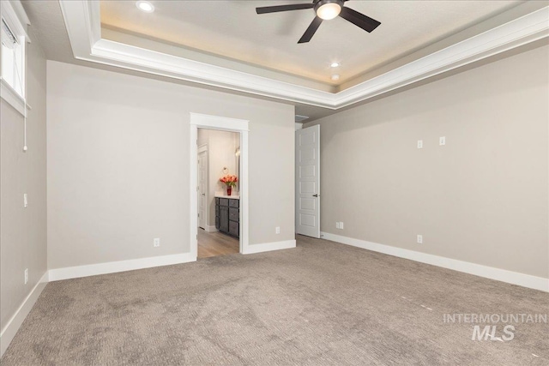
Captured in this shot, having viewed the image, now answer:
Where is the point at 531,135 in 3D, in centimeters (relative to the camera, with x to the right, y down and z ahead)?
(288, -53, 318)

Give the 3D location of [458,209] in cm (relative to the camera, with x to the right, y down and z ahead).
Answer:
(247, 36, 381)

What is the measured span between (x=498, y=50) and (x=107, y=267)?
5286mm

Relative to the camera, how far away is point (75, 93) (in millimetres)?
3467

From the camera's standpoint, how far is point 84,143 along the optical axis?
3.51 meters

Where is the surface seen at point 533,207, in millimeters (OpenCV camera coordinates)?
(2883, 268, 3160)

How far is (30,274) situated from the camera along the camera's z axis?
8.49 feet

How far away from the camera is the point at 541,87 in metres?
3.11

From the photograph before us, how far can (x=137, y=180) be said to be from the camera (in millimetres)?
3811

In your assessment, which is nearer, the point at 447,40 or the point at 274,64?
the point at 447,40

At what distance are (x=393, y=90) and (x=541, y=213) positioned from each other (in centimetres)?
244

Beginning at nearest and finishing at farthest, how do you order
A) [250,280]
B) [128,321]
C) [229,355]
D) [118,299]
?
[229,355] < [128,321] < [118,299] < [250,280]

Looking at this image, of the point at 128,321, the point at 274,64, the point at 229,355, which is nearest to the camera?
the point at 229,355

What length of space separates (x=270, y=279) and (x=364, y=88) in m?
3.34

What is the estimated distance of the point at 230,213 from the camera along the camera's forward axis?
6133 mm

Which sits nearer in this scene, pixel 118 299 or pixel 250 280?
pixel 118 299

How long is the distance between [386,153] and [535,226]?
2160 millimetres

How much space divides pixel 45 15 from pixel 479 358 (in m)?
4.31

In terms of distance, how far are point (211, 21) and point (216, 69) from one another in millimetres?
666

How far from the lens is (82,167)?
11.5ft

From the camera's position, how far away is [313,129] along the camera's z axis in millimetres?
5934

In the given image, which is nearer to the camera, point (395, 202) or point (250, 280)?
point (250, 280)

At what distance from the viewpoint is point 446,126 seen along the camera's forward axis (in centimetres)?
396
